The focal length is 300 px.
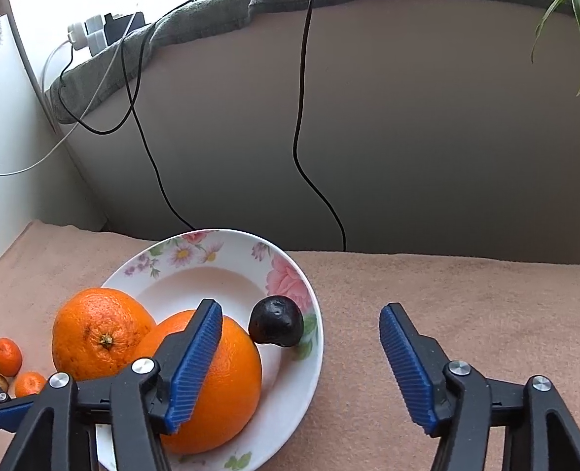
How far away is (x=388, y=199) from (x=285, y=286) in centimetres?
21.0

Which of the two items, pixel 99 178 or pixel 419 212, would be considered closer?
pixel 419 212

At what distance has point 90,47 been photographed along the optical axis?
0.319 meters

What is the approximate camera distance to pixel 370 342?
0.546 feet

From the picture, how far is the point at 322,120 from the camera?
0.961 feet

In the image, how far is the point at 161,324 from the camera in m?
0.134

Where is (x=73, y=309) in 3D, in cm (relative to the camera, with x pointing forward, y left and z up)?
(13.8, 12.4, -4.3)

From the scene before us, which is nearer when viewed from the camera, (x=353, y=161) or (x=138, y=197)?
(x=353, y=161)

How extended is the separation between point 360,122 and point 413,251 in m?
0.191

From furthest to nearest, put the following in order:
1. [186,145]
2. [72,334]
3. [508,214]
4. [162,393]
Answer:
[186,145] > [508,214] > [72,334] > [162,393]

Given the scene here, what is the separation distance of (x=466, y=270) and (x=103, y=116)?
487 mm

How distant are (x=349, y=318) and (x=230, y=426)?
0.098 m

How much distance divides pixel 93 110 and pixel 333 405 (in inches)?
19.10

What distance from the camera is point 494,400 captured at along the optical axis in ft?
0.204

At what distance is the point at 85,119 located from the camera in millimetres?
386

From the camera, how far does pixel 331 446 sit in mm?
129

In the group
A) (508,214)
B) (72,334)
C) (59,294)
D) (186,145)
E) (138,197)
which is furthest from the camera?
(138,197)

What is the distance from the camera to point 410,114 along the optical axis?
0.852ft

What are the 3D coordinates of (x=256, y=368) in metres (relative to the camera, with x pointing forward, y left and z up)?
(0.128, 0.016, -0.060)

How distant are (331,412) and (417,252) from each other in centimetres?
29.2

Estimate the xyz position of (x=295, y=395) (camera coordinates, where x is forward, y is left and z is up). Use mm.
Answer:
(128, -2, -75)

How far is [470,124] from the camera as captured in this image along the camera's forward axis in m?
0.245

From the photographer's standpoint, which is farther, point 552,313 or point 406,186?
point 406,186
